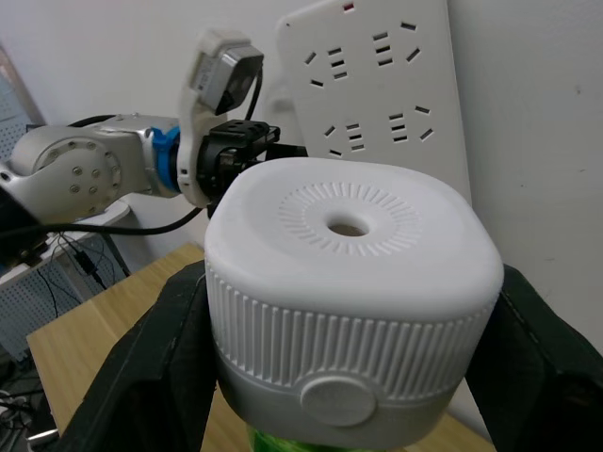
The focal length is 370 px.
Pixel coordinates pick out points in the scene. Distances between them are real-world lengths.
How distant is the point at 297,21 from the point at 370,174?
0.554 ft

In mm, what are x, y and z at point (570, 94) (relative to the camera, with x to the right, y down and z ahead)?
(140, -67, 187)

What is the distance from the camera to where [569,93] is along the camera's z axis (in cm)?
18.7

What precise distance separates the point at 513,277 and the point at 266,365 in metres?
0.05

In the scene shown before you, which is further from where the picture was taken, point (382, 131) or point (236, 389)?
point (382, 131)

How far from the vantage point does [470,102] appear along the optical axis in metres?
0.22

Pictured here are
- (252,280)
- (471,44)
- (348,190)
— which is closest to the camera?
(252,280)

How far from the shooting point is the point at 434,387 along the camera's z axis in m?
0.07

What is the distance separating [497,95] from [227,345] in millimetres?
210

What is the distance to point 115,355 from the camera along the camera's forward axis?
0.06 meters

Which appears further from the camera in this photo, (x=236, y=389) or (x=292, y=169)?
(x=292, y=169)

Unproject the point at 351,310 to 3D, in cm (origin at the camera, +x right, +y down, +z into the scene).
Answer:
(0.8, 1.3, 5.7)

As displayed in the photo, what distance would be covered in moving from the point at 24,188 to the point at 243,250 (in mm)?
234

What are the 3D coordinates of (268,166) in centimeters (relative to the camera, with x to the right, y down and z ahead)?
(-0.8, -1.5, 9.4)

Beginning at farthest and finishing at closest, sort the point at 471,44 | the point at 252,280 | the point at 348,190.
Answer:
1. the point at 471,44
2. the point at 348,190
3. the point at 252,280

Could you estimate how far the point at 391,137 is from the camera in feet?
0.74

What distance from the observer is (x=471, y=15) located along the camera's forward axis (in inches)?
7.65

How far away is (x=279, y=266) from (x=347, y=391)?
2.5 centimetres

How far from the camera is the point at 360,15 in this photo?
0.20 meters

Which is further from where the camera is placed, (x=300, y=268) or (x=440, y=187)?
(x=440, y=187)

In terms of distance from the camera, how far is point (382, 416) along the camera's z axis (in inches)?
2.64

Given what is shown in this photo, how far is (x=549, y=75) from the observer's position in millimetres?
189

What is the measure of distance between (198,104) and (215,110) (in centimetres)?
1.1
